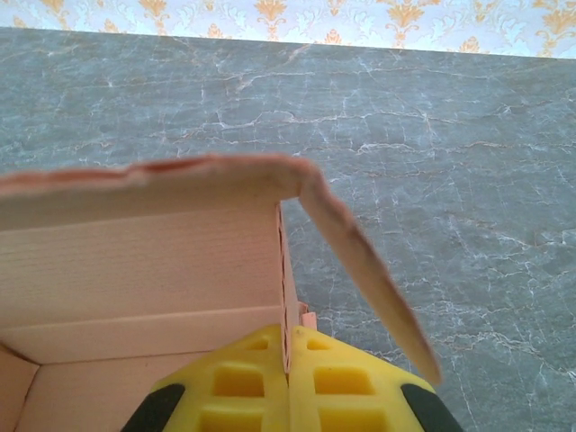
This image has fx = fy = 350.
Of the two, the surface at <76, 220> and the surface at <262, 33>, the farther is the surface at <262, 33>.
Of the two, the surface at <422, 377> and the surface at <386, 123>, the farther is the surface at <386, 123>.
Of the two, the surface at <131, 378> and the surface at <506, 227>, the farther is the surface at <506, 227>.
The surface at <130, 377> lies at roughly 15.9 cm from the camera.
